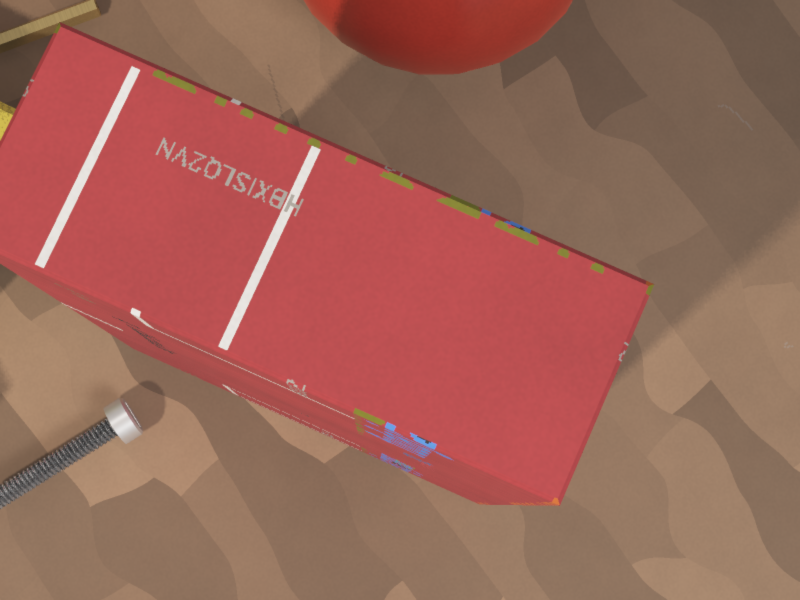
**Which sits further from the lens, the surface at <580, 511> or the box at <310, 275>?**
the surface at <580, 511>

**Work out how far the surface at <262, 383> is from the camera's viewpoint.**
10.3 inches

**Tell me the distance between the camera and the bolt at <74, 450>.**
15.3 inches

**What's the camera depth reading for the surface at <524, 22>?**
14.2 inches

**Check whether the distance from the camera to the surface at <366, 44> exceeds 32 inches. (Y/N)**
N

